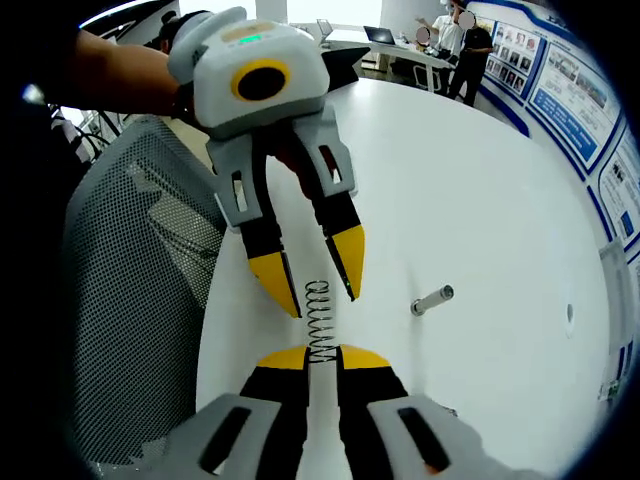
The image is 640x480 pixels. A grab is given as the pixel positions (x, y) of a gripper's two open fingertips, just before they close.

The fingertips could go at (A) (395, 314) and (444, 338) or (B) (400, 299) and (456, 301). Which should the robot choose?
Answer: B

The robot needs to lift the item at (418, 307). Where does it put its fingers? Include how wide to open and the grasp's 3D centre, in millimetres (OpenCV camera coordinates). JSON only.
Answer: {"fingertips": [[404, 301], [453, 300]], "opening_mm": 51, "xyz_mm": [93, 48, 164]}

